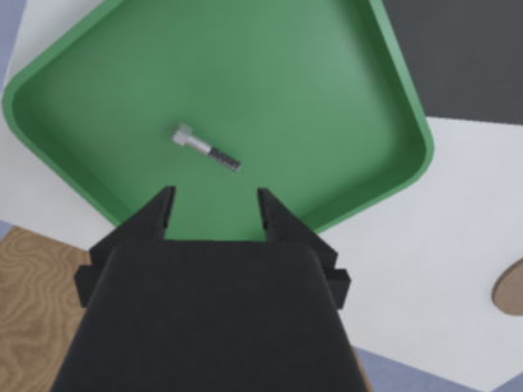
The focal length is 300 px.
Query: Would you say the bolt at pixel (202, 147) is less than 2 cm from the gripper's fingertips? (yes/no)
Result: no
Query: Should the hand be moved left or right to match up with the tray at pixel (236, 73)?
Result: I'm going with right.
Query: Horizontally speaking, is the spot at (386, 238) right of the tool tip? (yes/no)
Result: yes
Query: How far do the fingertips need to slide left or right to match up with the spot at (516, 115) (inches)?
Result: I'd say 8.1 in right.
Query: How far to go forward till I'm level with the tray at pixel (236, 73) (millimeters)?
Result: 53 mm or so.
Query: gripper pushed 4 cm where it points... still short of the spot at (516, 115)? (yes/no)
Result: yes
